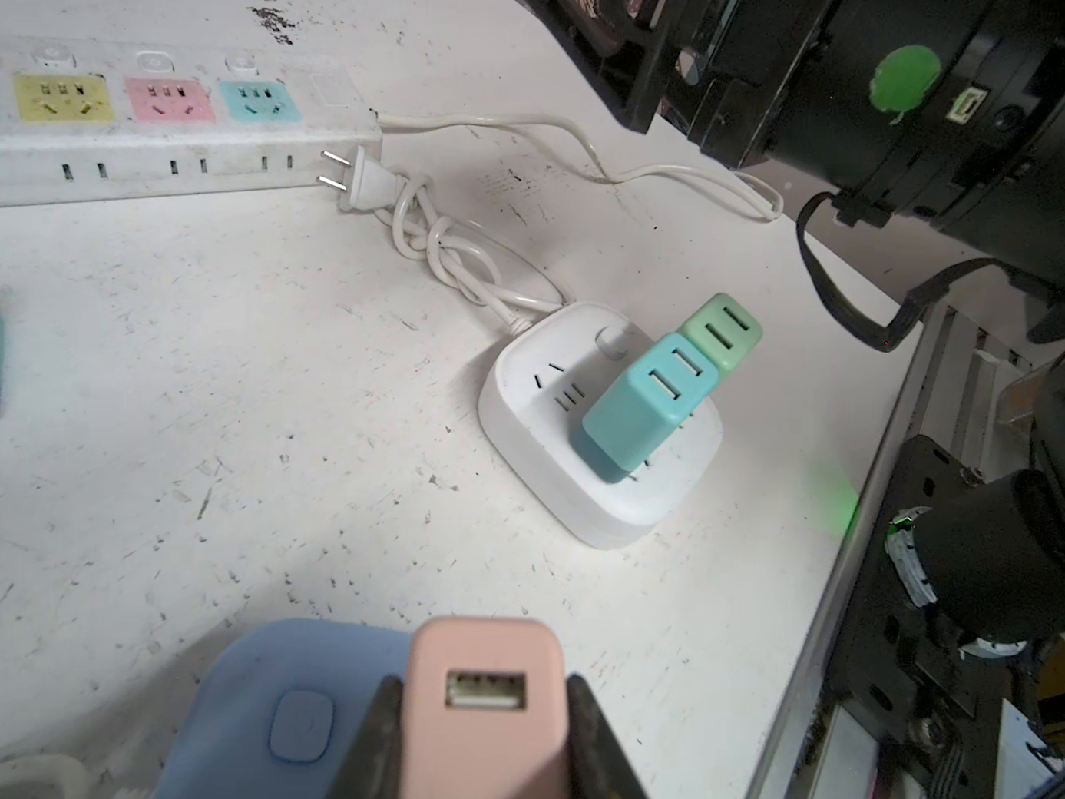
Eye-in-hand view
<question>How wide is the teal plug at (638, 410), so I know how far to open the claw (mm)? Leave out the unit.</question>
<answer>25</answer>
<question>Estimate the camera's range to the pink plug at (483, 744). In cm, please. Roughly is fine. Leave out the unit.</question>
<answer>8</answer>
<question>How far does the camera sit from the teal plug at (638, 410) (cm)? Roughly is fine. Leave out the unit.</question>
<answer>18</answer>
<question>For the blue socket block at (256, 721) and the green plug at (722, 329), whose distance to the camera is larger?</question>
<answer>green plug</answer>
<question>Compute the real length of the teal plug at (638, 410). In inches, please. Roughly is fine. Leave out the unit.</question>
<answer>2</answer>
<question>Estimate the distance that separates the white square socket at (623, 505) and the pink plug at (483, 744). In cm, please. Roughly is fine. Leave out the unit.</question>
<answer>14</answer>
